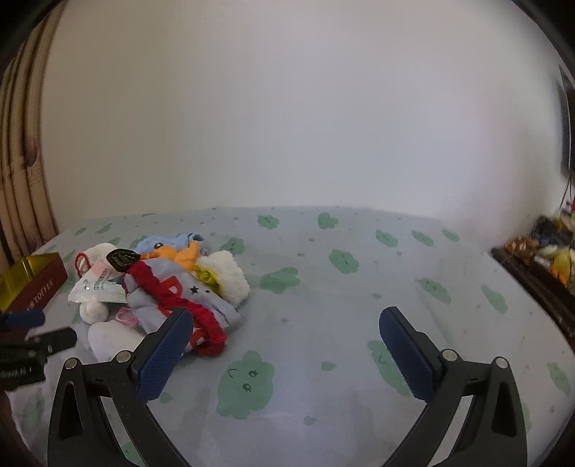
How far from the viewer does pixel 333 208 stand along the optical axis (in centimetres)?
50.9

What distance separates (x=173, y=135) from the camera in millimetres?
452

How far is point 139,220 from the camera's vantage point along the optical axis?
0.488 metres

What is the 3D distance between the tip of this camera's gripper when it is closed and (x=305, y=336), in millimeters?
84

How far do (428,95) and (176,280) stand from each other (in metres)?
0.651

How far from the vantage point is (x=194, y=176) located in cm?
50.8

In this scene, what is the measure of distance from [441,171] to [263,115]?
1.576 ft

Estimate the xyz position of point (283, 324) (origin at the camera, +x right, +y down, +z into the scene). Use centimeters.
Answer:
(-0.3, 7.9, 21.0)

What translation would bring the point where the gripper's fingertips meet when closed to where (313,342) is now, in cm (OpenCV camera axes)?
(2.3, 5.3, 5.9)

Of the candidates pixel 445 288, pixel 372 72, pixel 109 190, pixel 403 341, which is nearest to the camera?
pixel 403 341

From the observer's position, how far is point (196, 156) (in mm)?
483

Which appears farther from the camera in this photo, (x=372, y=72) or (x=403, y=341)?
(x=372, y=72)

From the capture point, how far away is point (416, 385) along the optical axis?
0.060 m

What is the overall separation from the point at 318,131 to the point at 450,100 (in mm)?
397

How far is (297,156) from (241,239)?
0.800ft

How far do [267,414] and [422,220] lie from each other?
507 mm

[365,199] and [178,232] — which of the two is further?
[365,199]

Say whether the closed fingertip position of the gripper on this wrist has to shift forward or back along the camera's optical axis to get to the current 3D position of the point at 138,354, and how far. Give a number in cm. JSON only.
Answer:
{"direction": "back", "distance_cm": 6.8}

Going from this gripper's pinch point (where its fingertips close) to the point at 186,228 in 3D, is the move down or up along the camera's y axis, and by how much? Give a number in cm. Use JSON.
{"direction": "up", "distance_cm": 7.1}

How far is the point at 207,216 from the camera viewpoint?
1.598 feet

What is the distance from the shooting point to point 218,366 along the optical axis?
0.535 ft

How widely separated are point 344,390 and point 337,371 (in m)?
0.019

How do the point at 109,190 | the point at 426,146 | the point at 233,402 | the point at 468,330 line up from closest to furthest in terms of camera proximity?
the point at 233,402
the point at 468,330
the point at 426,146
the point at 109,190

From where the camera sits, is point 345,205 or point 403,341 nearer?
point 403,341

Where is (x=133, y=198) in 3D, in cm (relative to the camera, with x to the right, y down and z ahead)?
(-44.8, -13.7, 52.7)

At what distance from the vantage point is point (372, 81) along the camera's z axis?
0.385 metres

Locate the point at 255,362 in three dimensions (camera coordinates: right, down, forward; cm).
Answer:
(-2.7, 10.0, 17.0)
